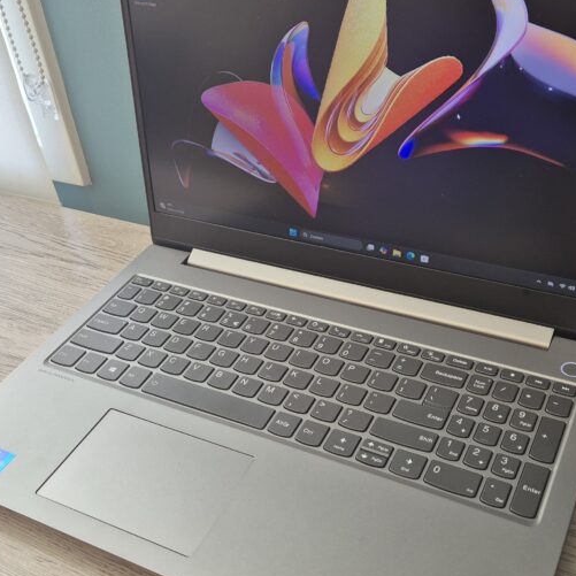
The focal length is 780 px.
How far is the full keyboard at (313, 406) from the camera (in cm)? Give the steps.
Edge pixels: (99, 308), (558, 458)
Actual size ~ 30.4 cm
Apparent size = sqrt((558 - 99)**2 + (458 - 308)**2) = 483 px
Distance from the camera = focal length * actual size / apparent size = 780 * 30.4 / 483 = 49.1 cm
